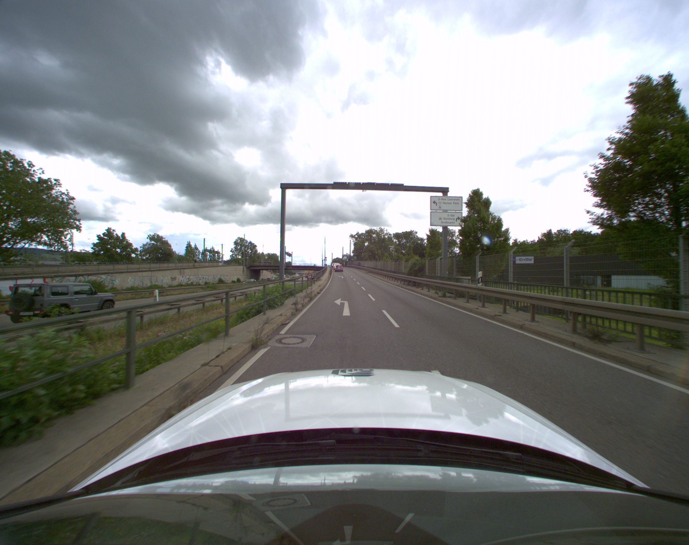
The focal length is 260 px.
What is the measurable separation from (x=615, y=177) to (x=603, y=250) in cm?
167

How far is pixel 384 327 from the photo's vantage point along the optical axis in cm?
698

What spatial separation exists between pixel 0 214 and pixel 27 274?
772cm

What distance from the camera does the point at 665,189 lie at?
15.6 feet

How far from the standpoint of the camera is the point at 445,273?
1633cm

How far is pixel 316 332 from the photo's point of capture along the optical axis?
257 inches

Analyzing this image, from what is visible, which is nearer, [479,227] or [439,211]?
[479,227]

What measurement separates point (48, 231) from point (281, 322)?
5108 cm

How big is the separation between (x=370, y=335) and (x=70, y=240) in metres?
50.2

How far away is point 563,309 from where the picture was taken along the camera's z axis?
6.17m

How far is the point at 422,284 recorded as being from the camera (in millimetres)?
17981

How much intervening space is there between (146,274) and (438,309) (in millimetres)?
52429

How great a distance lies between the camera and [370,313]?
933cm

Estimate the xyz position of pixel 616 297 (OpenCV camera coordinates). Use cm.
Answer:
(602, 60, 582)

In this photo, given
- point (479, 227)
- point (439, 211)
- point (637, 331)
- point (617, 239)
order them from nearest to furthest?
1. point (637, 331)
2. point (617, 239)
3. point (479, 227)
4. point (439, 211)

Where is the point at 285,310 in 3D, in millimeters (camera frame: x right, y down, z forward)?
(-2261, 1395, 9109)

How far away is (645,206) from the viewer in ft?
20.2

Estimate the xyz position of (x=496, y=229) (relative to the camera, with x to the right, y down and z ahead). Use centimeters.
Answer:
(707, -196, 1237)

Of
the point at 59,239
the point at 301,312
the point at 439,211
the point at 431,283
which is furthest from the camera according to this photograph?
the point at 59,239

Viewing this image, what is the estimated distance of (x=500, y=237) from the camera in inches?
493

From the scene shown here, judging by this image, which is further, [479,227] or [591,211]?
[479,227]

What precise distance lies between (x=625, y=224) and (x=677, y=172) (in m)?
1.99

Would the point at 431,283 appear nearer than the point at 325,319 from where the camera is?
No
